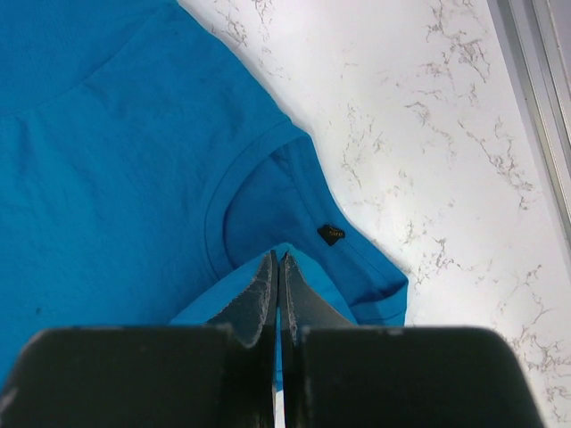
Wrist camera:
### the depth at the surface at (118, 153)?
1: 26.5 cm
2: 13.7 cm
1

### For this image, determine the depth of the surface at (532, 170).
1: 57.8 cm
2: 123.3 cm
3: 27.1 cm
3

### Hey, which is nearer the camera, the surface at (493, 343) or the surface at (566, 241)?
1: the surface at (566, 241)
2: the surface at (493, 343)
2

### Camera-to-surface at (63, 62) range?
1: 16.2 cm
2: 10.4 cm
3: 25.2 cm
3

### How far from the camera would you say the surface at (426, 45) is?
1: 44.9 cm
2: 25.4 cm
2

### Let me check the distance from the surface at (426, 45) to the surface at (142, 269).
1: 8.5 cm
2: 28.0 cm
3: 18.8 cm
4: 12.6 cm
2

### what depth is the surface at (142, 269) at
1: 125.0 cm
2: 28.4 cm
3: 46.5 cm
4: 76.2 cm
2

